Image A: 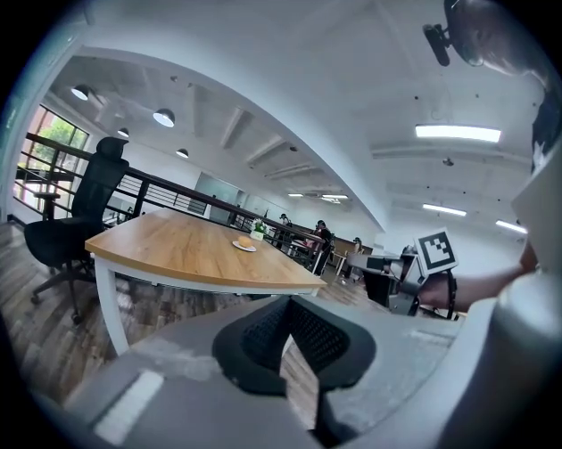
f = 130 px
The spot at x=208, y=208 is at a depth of 18 ft.
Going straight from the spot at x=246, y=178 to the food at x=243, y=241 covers 19 ft.
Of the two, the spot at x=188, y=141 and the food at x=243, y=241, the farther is the spot at x=188, y=141.
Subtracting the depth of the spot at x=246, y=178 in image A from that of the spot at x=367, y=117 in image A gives -14 ft.
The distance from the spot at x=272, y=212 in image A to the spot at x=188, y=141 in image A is 16 ft.
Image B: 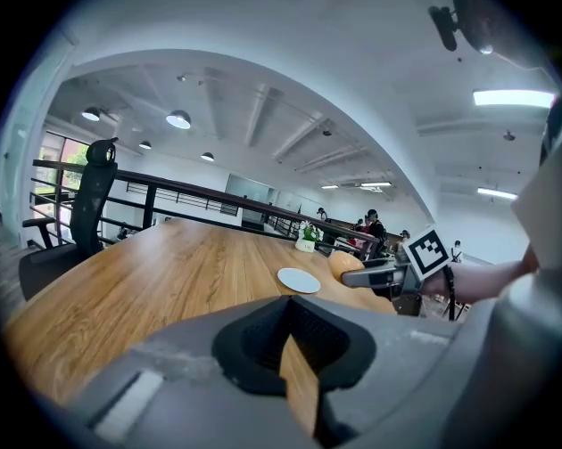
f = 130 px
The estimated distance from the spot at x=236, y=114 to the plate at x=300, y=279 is 16 ft.
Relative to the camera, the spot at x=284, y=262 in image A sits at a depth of 3 ft.
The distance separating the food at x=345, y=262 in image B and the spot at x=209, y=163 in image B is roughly 20 ft.
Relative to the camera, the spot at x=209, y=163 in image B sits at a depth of 16 ft.
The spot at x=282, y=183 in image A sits 21 ft from the camera.
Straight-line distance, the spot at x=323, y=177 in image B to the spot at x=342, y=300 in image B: 20 ft.
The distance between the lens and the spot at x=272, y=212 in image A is 20 ft.
